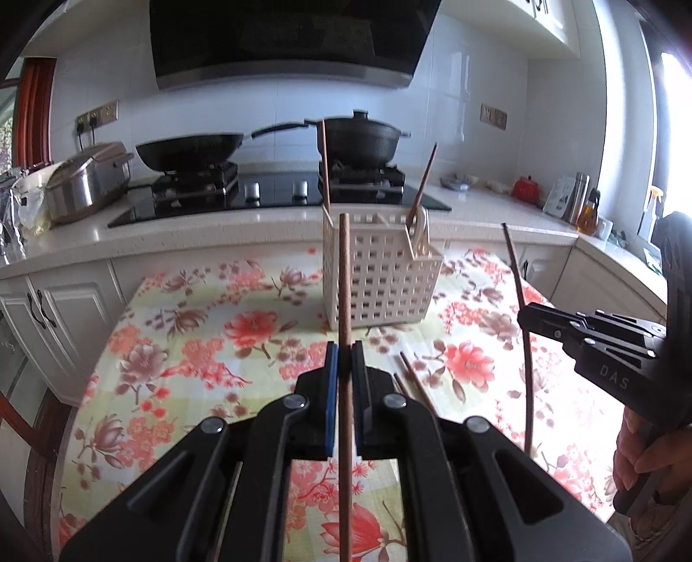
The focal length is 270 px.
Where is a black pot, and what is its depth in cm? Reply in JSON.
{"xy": [363, 143], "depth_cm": 59.2}
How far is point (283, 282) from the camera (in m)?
0.45
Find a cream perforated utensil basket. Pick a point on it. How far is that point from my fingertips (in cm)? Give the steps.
Where the fingertips would meet: pixel (344, 354), depth ≈ 13.1 cm
Cream perforated utensil basket: pixel (395, 266), depth ≈ 31.9 cm
Forward = object depth - fingertip depth = 31.9 - 13.1 = 18.8 cm
Right of the fingertips ≈ 6.1 cm
Down from the fingertips ≈ -5.7 cm
Total distance = √(forward² + right² + down²) = √(18.8² + 6.1² + (-5.7)²) = 20.6 cm
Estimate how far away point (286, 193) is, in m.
0.58
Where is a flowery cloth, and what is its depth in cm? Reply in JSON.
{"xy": [219, 340], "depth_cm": 32.0}
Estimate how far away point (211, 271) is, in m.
0.45
